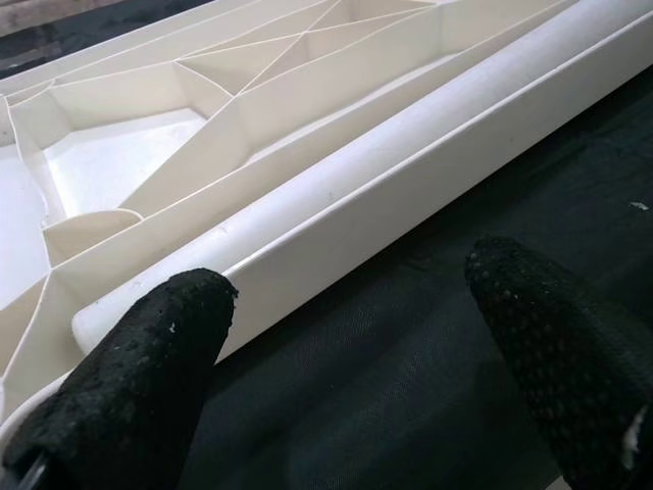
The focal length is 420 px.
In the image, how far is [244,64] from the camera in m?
0.29

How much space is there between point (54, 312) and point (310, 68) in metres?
0.19

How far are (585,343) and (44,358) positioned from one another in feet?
0.44

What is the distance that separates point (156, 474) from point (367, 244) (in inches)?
4.68

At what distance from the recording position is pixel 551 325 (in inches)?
2.76

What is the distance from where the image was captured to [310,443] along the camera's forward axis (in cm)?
12.7

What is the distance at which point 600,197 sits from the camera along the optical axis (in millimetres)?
174

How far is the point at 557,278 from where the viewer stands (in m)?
0.07

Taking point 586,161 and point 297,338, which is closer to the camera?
point 297,338

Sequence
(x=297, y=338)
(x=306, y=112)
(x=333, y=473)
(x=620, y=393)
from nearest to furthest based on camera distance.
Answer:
(x=620, y=393) → (x=333, y=473) → (x=297, y=338) → (x=306, y=112)

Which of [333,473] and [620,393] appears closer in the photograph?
[620,393]

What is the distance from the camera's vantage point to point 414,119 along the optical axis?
17.9 centimetres

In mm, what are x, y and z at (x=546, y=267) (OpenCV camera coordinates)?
(41, 4, 79)

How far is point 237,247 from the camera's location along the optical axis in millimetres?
149

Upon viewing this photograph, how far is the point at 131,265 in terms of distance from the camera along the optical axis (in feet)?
0.51

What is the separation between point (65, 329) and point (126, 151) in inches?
6.90

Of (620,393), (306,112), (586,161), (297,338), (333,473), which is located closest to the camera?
(620,393)

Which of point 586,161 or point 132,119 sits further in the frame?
point 132,119

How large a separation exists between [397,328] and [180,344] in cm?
9.4

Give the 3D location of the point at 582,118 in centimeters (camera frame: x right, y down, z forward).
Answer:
(13.0, -6.6, 21.4)

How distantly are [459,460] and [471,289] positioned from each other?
63mm

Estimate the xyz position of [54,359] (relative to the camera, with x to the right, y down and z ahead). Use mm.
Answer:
(-82, 34, 122)

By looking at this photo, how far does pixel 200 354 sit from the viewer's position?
80 mm
